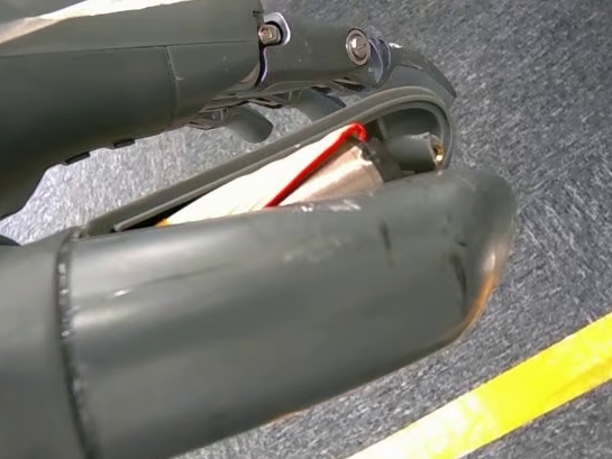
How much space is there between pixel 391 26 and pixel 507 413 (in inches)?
24.64

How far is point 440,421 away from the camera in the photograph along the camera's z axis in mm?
566

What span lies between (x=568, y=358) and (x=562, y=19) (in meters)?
0.462

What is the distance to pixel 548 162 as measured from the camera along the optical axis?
23.43 inches

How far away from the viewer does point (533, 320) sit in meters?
0.547

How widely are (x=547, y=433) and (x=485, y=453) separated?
0.228 ft

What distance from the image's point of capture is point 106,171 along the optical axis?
3.795 feet

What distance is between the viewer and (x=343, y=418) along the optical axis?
63.3 centimetres

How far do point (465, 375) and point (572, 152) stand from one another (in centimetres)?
30.3

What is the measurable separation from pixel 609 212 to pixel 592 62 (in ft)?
0.700

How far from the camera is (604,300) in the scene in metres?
0.516

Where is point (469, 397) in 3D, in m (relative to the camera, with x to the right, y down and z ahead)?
(0.188, 0.193, 0.557)

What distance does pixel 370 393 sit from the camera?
0.626 metres

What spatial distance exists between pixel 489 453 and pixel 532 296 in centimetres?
18.0

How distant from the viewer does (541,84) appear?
635mm

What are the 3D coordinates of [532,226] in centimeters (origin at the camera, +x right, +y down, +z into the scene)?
(27.6, -0.4, 58.0)

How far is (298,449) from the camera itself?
652 mm

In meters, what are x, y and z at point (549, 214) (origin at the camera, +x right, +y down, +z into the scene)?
(0.294, -0.018, 0.574)

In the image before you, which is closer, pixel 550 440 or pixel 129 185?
pixel 550 440

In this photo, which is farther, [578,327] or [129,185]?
[129,185]
